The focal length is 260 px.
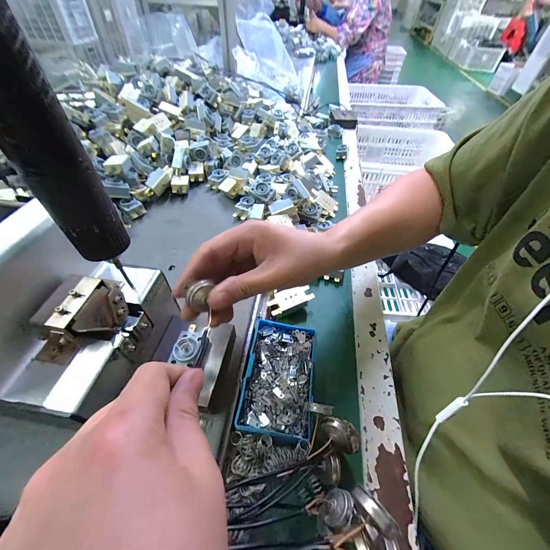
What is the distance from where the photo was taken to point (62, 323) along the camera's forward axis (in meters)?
0.178

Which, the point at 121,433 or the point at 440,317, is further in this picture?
the point at 440,317

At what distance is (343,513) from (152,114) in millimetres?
620

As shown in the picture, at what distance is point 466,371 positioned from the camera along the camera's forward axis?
0.254 metres

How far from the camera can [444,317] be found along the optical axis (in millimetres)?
310

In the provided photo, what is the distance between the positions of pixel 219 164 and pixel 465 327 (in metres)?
0.464

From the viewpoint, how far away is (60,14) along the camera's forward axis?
144.9cm

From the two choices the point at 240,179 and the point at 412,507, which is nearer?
the point at 412,507

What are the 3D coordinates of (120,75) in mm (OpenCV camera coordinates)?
(-290, -376, 495)

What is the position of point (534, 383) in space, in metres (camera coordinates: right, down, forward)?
(0.196, 0.081, 0.198)

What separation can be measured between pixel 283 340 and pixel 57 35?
2.310 meters

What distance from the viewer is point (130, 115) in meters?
0.465

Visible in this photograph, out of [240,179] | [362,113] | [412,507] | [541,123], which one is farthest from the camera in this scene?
[362,113]

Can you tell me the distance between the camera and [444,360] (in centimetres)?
28.4

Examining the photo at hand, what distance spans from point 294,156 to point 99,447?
0.516 metres

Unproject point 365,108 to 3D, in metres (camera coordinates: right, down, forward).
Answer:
(0.434, -0.798, 1.256)

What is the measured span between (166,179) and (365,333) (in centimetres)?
38.2

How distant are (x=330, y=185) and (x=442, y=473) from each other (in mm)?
455

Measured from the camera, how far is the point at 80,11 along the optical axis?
4.719 feet

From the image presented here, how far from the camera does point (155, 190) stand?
0.424 m

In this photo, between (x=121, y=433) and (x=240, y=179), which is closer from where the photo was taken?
(x=121, y=433)

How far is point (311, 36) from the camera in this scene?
155.6 centimetres

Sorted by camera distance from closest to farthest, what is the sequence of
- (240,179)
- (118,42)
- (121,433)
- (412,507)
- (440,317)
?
(121,433), (412,507), (440,317), (240,179), (118,42)
